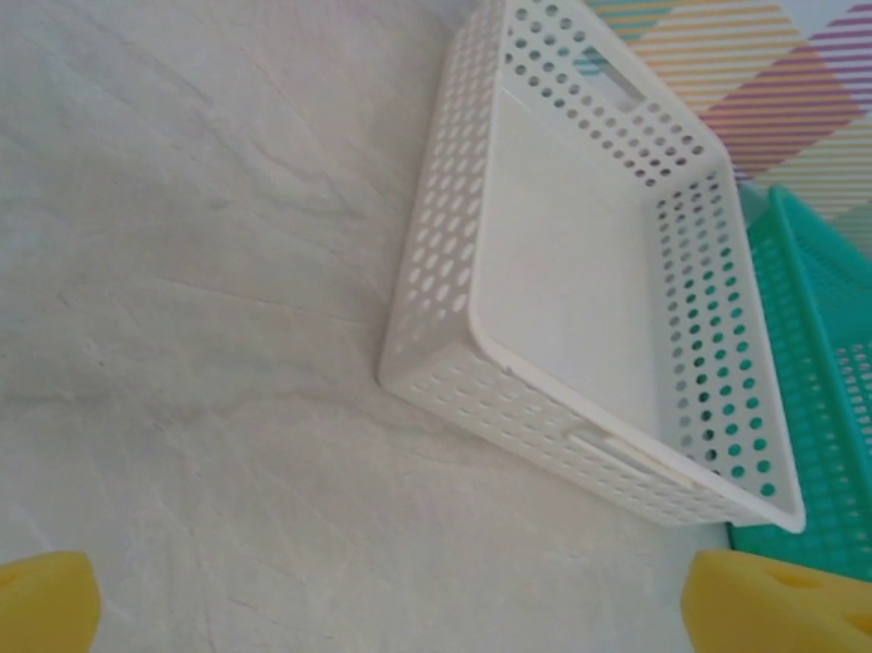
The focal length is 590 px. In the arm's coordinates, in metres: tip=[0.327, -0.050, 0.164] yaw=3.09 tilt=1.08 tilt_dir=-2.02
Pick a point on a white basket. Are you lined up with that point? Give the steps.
White basket: pixel (578, 322)
Going straight down, the gripper lands at: (137, 632)
Gap right in the picture ≈ 0.257 m
Gap up in the picture ≈ 0.206 m
Picture right, in the arm's axes = (cos(yaw), sin(yaw)) = (cos(3.09), sin(3.09)) = (-0.999, 0.052)
Picture up, in the arm's axes = (-sin(yaw), cos(yaw)) = (-0.052, -0.999)
Move = gap right × picture right + gap up × picture up = 0.257 × (-0.999, 0.052) + 0.206 × (-0.052, -0.999) = (-0.267, -0.192) m
Goal = tip + move = (0.327, -0.050) + (-0.267, -0.192) = (0.060, -0.242) m
Length of the move = √((-0.267)² + (-0.192)²) = 0.329 m
Lined up (within 0.02 m)? 0.329 ≥ 0.02, so no
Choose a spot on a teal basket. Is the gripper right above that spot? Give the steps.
Teal basket: pixel (827, 381)
Going straight down, the gripper lands at: (137, 632)
Gap right in the picture ≈ 0.374 m
Gap up in the picture ≈ 0.151 m
Picture right, in the arm's axes = (cos(yaw), sin(yaw)) = (cos(3.09), sin(3.09)) = (-0.999, 0.052)
Picture up, in the arm's axes = (-sin(yaw), cos(yaw)) = (-0.052, -0.999)
Move = gap right × picture right + gap up × picture up = 0.374 × (-0.999, 0.052) + 0.151 × (-0.052, -0.999) = (-0.381, -0.131) m
Goal = tip + move = (0.327, -0.050) + (-0.381, -0.131) = (-0.054, -0.181) m
Length of the move = √((-0.381)² + (-0.131)²) = 0.403 m
Lined up (within 0.02 m)? 0.403 ≥ 0.02, so no
